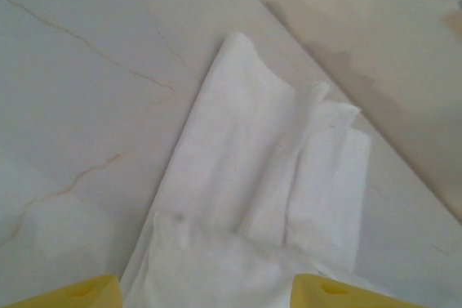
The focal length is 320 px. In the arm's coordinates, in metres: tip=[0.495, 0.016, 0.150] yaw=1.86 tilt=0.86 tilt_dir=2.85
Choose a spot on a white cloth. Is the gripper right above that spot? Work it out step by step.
White cloth: at (268, 162)
Where the gripper would land: (96, 269)
Offset right in the picture ≈ 0.142 m
Offset up in the picture ≈ 0.086 m
Picture right, in the arm's axes = (cos(yaw), sin(yaw)) = (cos(1.86), sin(1.86)) = (-0.285, 0.958)
Picture up, in the arm's axes = (-sin(yaw), cos(yaw)) = (-0.958, -0.285)
Move = offset right × picture right + offset up × picture up = 0.142 × (-0.285, 0.958) + 0.086 × (-0.958, -0.285) = (-0.123, 0.112) m
Target = tip + move = (0.495, 0.016) + (-0.123, 0.112) = (0.372, 0.128) m
Length of the move = √((-0.123)² + 0.112²) = 0.166 m
Lined up (within 0.02 m)? 0.166 ≥ 0.02, so no
